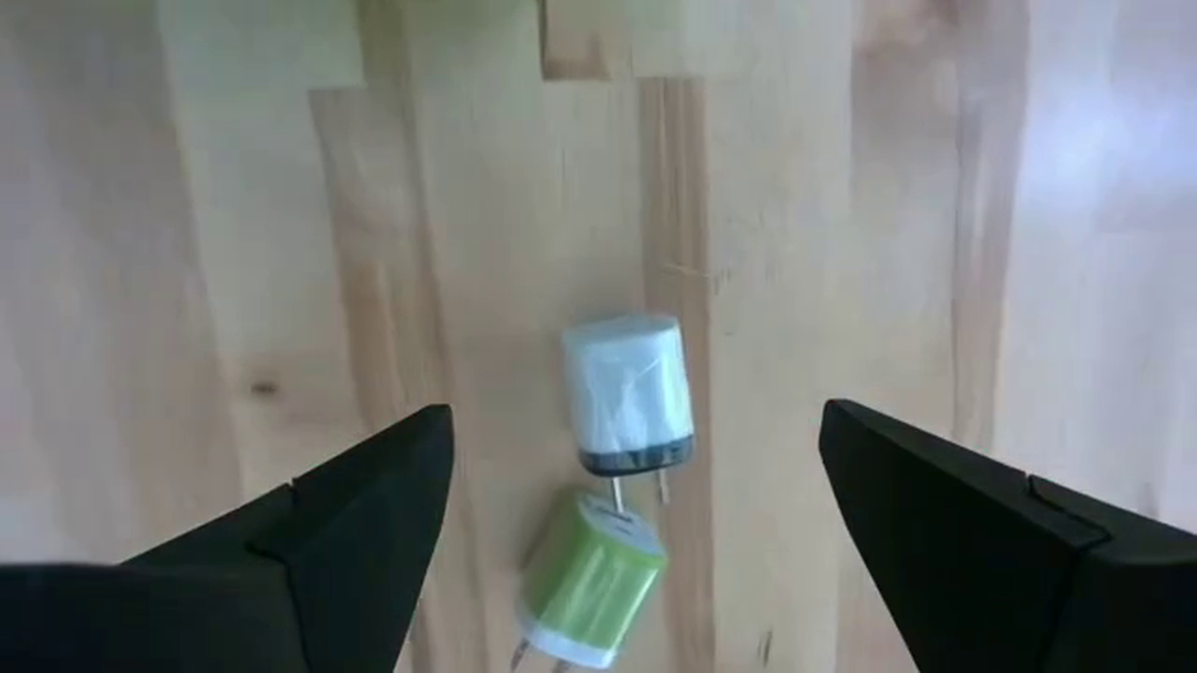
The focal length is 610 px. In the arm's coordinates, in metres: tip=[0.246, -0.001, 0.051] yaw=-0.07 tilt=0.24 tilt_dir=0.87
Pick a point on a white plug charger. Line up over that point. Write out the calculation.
White plug charger: at (629, 395)
Where the gripper would land: (615, 385)
Error right in the picture ≈ 0.003 m
Error up in the picture ≈ -0.003 m
Picture right, in the arm's axes = (cos(yaw), sin(yaw)) = (cos(-0.07), sin(-0.07)) = (0.998, -0.070)
Picture up, in the arm's axes = (-sin(yaw), cos(yaw)) = (0.070, 0.998)
Move = error right · picture right + error up · picture up = 0.003 · (0.998, -0.070) + (-0.003) · (0.070, 0.998) = (0.003, -0.003) m
Goal = tip + move = (0.246, -0.001) + (0.003, -0.003) = (0.249, -0.004) m
Distance to move = √(0.003² + (-0.003)²) = 0.004 m
Lined up before moving (within 0.02 m)? 0.004 < 0.02, so yes
